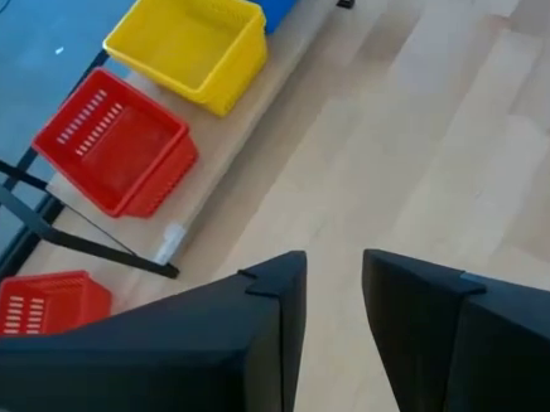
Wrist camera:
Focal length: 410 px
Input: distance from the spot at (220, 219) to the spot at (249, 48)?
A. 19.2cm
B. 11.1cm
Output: A.
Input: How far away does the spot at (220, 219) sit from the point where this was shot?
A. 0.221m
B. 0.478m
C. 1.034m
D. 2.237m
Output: B.
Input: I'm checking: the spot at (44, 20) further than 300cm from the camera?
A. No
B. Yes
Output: A.
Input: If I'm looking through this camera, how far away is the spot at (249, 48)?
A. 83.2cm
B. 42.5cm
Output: B.
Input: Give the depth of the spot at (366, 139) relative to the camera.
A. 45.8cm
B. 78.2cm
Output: A.
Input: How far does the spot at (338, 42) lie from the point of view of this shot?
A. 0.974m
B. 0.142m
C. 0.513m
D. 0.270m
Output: C.
